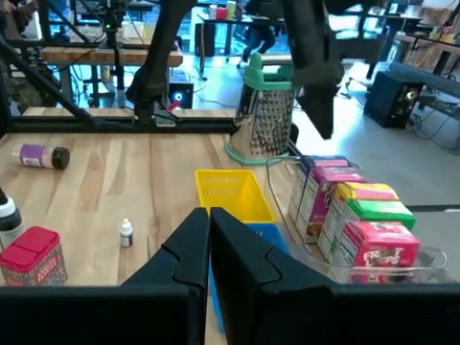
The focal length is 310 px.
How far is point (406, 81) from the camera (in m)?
2.89
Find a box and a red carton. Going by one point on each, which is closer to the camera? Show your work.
Box: at (326, 176), depth ≈ 46.6 cm
Red carton: at (32, 264), depth ≈ 35.5 cm
Compare the depths: 35.5 < 46.6
Closer to the camera: red carton
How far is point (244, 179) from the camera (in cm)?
59.9
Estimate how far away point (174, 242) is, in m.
0.08
